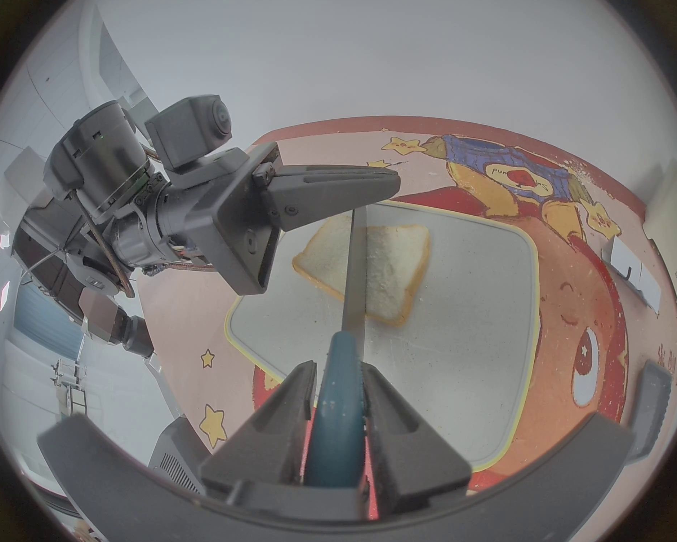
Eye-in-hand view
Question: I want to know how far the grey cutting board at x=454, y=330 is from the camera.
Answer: Around 0.117 m.

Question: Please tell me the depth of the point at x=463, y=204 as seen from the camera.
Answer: 0.167 m.

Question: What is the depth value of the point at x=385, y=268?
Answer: Approximately 0.145 m.

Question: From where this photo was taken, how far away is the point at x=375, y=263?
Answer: It's roughly 0.151 m from the lens.

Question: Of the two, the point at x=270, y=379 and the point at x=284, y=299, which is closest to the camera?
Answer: Looks like the point at x=270, y=379.

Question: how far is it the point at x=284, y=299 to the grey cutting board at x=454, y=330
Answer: Close to 0.143 m.

